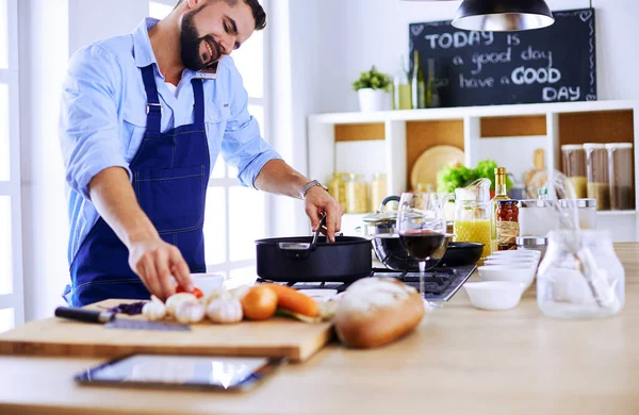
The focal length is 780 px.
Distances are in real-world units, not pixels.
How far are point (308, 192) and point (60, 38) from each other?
111 cm

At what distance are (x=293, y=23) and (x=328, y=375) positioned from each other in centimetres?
389

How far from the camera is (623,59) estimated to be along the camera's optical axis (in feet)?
15.3

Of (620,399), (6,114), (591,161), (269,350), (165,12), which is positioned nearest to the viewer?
(620,399)

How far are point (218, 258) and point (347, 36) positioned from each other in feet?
6.04

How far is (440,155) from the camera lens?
501 centimetres

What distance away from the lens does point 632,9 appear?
4.66 meters

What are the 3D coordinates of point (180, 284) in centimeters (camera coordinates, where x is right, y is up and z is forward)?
(-25, -14, 143)

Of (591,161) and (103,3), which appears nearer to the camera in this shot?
(103,3)

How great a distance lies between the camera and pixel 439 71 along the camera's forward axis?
496 centimetres

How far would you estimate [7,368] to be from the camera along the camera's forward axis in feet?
3.66

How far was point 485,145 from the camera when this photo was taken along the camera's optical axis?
195 inches

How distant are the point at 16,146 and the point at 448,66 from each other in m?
3.00

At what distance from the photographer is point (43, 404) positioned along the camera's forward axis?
36.1 inches

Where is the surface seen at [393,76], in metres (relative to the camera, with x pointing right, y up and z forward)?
(0.48, 0.85, 5.04)

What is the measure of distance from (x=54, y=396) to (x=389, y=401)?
0.40 metres

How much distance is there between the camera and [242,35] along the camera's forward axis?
228 cm

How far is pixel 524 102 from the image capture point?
4828mm

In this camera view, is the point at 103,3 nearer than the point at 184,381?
No

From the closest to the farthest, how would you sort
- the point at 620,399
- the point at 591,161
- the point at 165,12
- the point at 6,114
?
1. the point at 620,399
2. the point at 6,114
3. the point at 165,12
4. the point at 591,161

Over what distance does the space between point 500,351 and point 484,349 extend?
2 cm

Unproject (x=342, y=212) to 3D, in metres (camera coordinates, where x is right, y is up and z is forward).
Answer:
(0.07, -0.01, 2.24)
